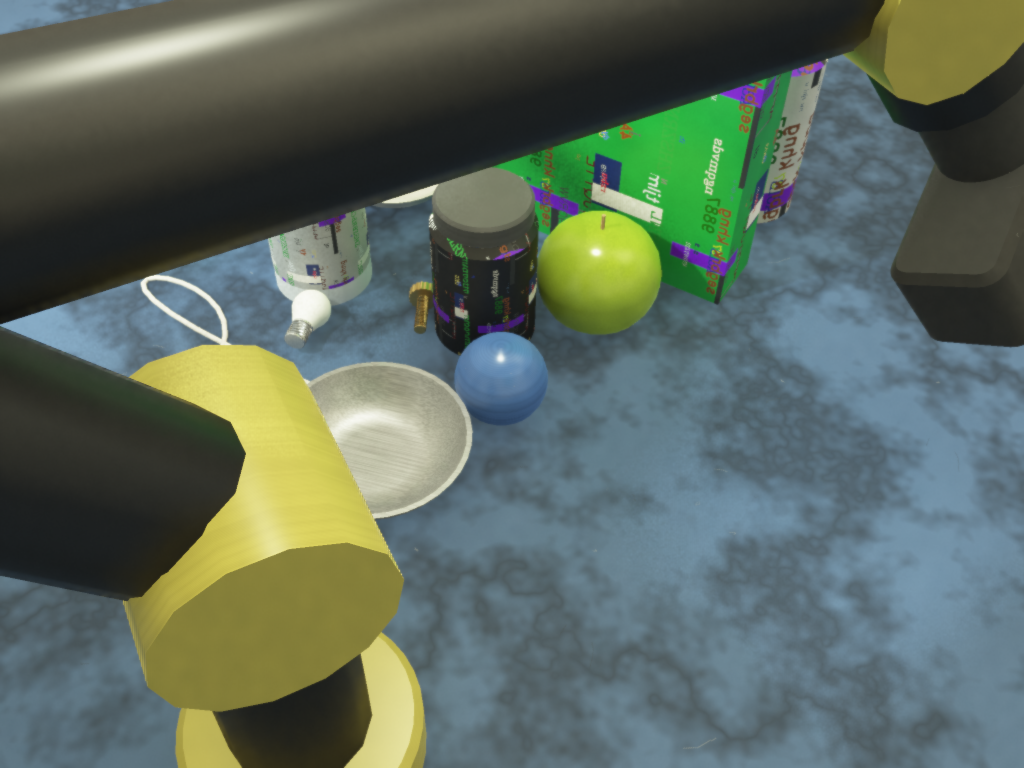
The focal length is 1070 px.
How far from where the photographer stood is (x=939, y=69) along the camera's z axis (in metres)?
0.402

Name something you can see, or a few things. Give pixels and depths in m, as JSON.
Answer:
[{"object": "ball", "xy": [501, 378], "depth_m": 0.597}, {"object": "jar", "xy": [483, 257], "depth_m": 0.602}]

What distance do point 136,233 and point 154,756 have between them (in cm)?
33.6

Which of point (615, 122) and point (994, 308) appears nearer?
point (615, 122)

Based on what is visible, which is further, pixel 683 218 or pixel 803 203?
pixel 803 203

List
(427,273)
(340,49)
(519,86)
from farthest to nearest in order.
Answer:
(427,273) > (519,86) > (340,49)

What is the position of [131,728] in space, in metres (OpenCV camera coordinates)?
(-0.181, 0.164, 0.510)

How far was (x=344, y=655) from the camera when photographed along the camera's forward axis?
0.366 meters

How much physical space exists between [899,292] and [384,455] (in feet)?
1.192

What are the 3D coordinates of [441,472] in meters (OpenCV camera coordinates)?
(-0.040, 0.050, 0.600)

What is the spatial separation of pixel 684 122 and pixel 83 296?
0.437 metres

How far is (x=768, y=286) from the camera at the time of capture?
2.362 feet

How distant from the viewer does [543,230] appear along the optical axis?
75.1 cm

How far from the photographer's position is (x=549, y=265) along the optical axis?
2.134 ft

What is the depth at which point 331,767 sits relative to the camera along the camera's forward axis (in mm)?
455

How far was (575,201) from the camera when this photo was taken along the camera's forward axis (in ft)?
2.350

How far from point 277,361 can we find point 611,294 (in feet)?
0.982

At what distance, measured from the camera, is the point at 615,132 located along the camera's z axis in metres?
0.660
